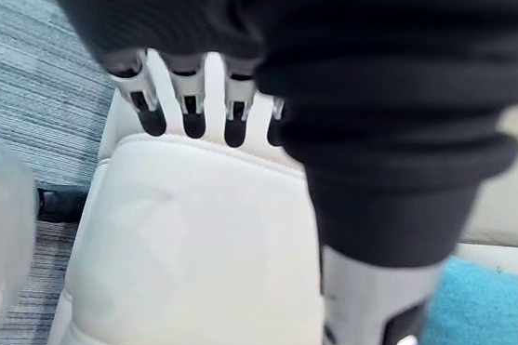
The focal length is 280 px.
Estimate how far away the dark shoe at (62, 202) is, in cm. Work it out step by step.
Actual size ≈ 6.6 cm
Opposite edges: (62, 185), (62, 221)
Apparent size = 221 − 185 = 36 px
Distance = focal length × actual size / apparent size = 280 × 6.6 / 36 = 51.3 cm
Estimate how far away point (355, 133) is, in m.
0.05
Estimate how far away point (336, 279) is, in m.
0.07
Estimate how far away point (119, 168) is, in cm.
25.6
